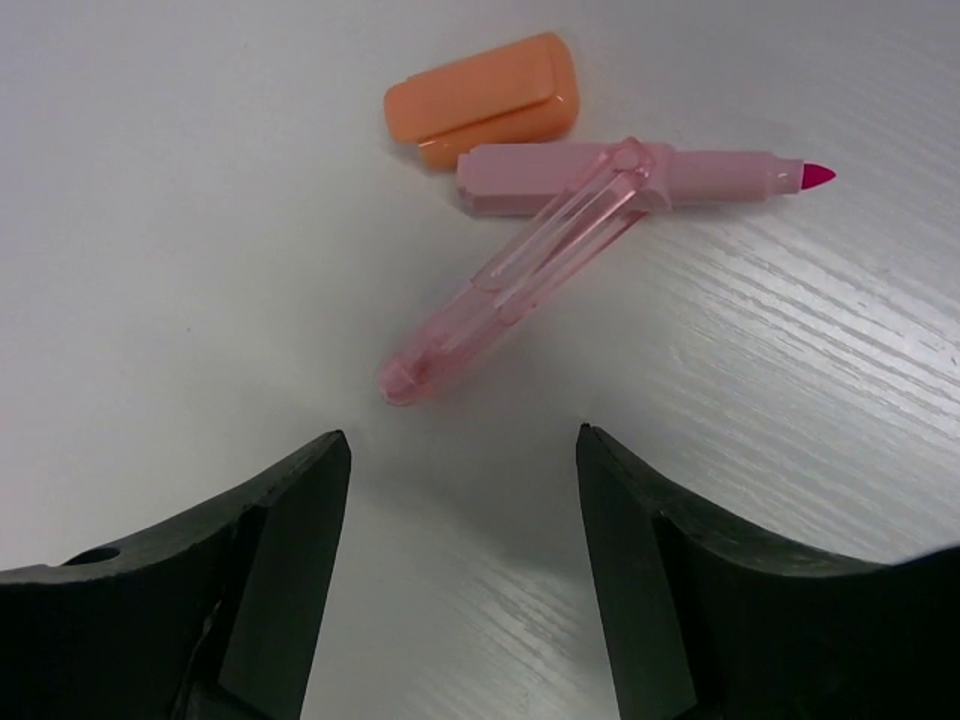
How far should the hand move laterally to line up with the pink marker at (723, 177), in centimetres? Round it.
right by 6 centimetres
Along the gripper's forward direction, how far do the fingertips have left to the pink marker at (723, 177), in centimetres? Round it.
3 centimetres
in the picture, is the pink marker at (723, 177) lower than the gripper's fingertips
no
